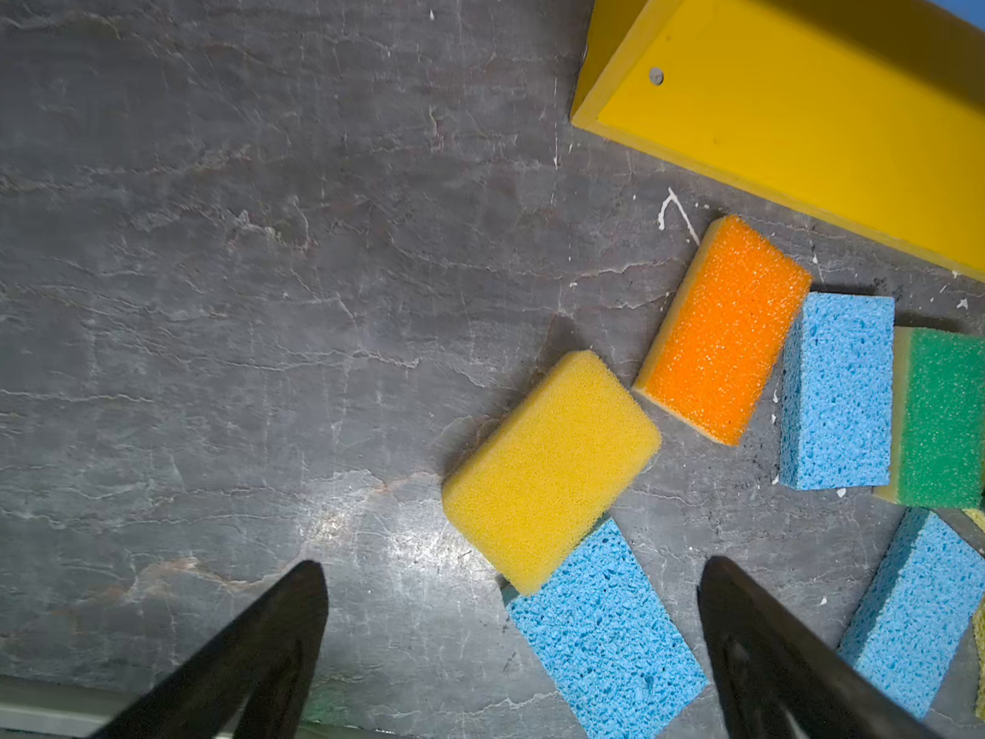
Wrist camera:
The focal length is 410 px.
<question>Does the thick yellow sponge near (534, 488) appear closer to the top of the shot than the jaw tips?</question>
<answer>yes</answer>
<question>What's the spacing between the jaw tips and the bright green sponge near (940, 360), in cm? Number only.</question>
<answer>35.1</answer>
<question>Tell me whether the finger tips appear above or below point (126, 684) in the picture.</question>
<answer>above</answer>
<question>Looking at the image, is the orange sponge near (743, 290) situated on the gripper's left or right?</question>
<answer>right</answer>
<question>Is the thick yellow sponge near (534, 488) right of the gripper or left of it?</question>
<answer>right</answer>
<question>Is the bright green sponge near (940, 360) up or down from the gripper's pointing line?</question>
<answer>down</answer>
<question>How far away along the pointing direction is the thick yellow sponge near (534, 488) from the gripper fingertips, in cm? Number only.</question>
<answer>10.4</answer>
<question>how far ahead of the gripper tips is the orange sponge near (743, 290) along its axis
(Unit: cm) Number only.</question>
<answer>17.6</answer>
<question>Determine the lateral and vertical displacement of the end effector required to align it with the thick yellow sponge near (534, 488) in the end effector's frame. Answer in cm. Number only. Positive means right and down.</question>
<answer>1.2, 7.1</answer>
